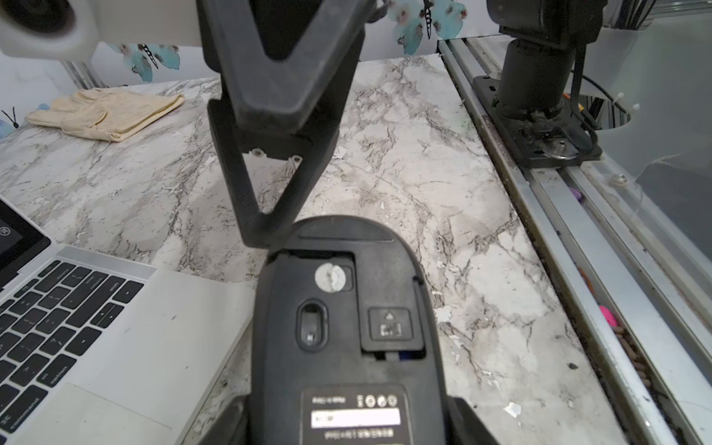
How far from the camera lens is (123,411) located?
0.518 feet

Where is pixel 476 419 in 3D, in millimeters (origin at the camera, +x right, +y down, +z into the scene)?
(30, 46, 75)

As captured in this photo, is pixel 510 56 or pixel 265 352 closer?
pixel 265 352

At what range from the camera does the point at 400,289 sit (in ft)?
0.299

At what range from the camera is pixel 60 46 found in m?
0.108

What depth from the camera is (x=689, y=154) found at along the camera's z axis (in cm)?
28.9

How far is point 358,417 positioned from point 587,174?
0.995 ft

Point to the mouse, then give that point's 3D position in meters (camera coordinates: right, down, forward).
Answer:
(344, 339), at (-0.003, 0.029, 0.081)

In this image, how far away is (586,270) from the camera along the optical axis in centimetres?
21.6

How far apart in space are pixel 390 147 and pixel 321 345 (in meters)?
0.290

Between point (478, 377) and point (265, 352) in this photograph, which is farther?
point (478, 377)

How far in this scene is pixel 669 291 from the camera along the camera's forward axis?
19.5 cm

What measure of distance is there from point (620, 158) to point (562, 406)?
0.241 m

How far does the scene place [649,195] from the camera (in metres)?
0.256

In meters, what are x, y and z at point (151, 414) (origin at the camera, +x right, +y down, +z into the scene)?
(-0.111, 0.097, 0.156)

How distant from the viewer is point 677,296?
19.2 cm

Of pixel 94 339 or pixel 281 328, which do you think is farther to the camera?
pixel 94 339

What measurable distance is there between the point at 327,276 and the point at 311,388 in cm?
2.9
